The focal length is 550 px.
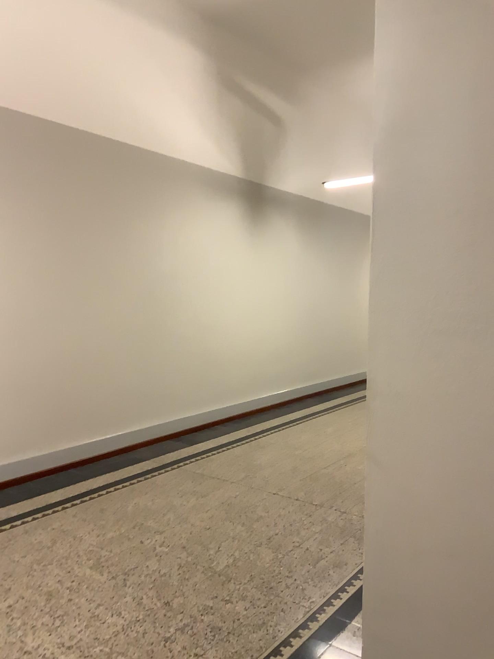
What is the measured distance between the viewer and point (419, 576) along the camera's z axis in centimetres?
148

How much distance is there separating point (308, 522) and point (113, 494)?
1.50m

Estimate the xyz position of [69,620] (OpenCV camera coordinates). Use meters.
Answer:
(-0.83, 1.39, 2.57)

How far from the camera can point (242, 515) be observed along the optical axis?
3.80 metres

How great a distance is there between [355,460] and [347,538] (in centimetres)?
155

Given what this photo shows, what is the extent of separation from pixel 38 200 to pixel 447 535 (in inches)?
163

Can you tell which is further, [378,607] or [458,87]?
[378,607]

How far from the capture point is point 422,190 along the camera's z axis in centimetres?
144

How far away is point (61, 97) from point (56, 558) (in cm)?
368

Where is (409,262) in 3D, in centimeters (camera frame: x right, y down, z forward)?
(44, -16, 147)

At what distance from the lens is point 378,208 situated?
1.54 metres

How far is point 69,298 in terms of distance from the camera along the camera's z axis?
485cm

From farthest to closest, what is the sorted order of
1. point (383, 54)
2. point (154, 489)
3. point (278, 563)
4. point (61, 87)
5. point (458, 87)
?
point (61, 87), point (154, 489), point (278, 563), point (383, 54), point (458, 87)

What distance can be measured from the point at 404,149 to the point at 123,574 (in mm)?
2618

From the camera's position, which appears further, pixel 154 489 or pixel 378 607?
pixel 154 489

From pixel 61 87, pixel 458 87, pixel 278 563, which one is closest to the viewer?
pixel 458 87

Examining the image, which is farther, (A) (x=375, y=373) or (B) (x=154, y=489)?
(B) (x=154, y=489)

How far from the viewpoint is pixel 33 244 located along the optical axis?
452 cm

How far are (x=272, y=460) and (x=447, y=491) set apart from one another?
3.67 meters

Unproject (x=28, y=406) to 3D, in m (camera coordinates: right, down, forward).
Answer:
(-1.79, 0.70, 4.52)

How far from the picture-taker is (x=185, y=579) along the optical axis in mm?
2945

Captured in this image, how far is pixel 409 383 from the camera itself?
1.48 metres

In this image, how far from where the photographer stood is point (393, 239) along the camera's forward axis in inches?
58.9
